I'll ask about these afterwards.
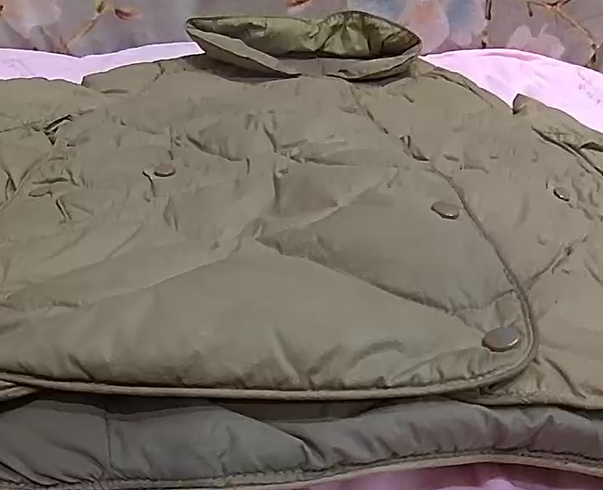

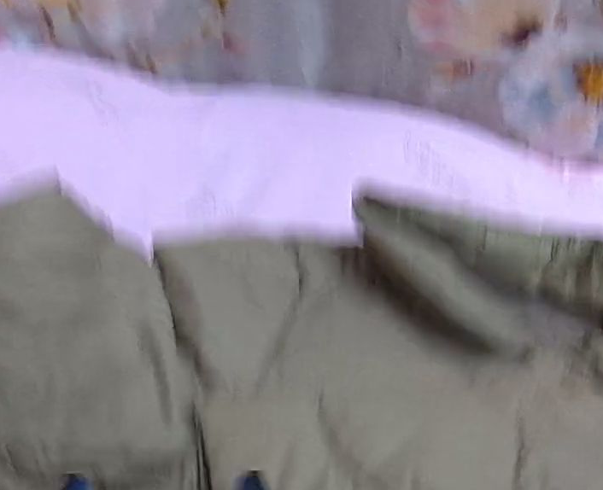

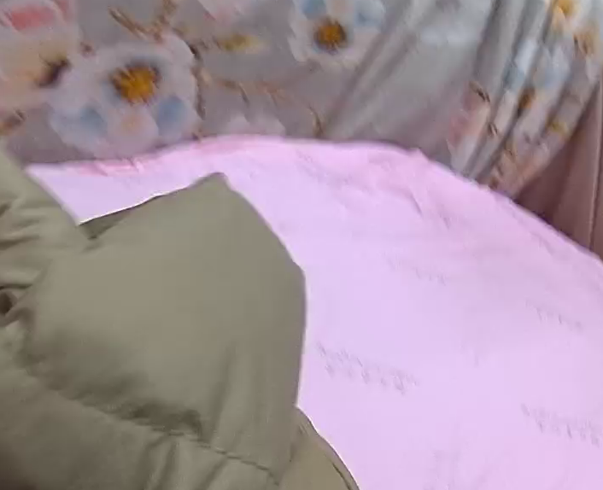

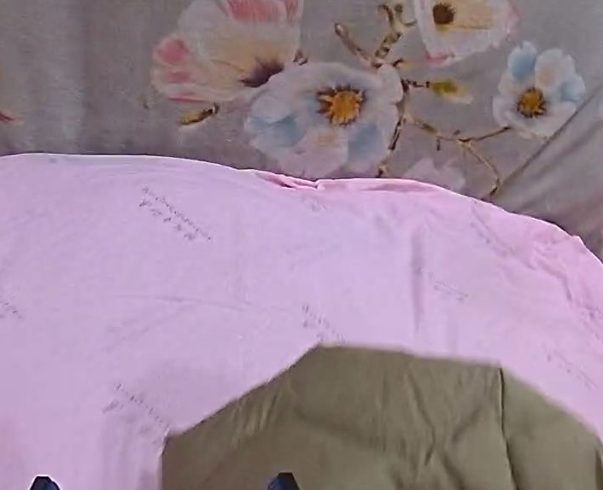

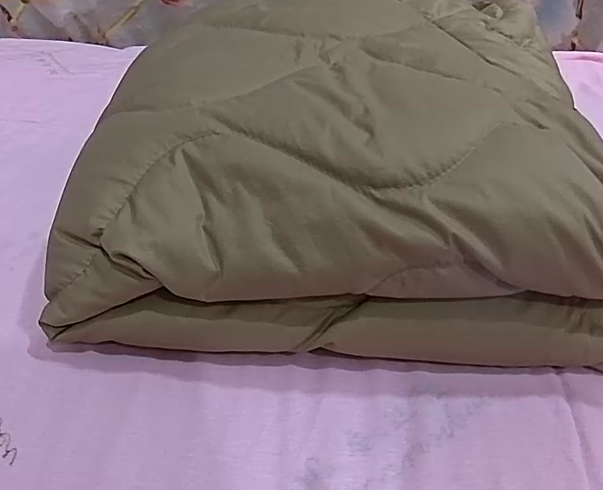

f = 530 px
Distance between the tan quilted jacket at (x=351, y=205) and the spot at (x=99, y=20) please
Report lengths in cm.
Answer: 59.9cm
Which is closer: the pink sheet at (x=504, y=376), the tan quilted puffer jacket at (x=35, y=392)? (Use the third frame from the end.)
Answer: The tan quilted puffer jacket
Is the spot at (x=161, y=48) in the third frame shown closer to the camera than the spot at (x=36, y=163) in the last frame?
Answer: No
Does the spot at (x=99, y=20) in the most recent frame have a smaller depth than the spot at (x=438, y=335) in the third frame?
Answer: No
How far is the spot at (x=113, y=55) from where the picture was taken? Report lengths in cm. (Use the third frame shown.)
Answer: 65.6cm
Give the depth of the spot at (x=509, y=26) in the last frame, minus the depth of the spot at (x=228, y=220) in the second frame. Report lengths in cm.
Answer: -10.1cm
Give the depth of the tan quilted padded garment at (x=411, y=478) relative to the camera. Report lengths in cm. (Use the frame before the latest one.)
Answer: 20.6cm
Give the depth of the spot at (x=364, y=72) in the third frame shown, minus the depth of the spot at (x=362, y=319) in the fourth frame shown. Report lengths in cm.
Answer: 29.9cm
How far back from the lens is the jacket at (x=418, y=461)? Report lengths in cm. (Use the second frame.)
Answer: 20.5cm
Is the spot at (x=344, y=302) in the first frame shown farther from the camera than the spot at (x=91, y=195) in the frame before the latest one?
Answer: No
